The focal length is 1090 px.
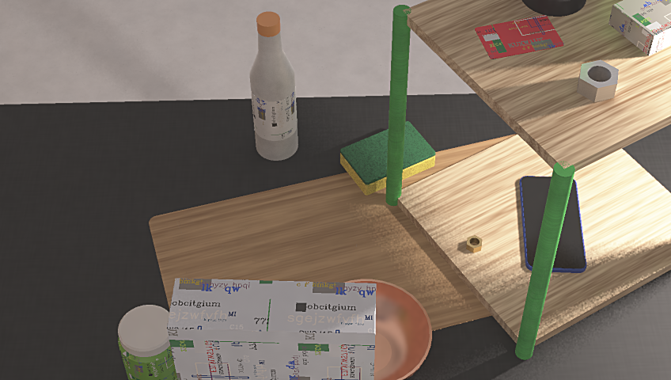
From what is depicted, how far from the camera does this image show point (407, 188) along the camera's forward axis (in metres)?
1.48

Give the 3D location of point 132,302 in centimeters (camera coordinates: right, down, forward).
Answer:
(-25.6, 14.2, 137.3)

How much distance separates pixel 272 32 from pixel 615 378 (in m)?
0.60

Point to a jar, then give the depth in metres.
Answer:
(146, 344), 1.157 metres

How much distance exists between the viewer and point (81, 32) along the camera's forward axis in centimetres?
283.0

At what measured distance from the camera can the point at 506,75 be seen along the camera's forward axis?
3.813 ft

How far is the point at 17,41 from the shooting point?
2807 millimetres

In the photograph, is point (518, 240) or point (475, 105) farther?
point (475, 105)

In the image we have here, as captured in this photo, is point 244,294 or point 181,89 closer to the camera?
point 244,294

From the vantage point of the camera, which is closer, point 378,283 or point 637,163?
point 378,283

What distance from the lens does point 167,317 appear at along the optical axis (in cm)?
118.0

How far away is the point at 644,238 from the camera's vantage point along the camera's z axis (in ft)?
4.65

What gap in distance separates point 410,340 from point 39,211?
53.7 cm

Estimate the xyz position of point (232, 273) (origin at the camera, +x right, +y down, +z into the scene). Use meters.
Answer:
(-0.133, 0.107, 1.402)

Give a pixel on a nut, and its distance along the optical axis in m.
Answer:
[474, 240], 1.410 m

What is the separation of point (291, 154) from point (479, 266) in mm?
323

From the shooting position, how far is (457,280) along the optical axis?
1391mm

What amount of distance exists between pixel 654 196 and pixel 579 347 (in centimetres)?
26.5

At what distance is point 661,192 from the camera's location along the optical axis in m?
1.47
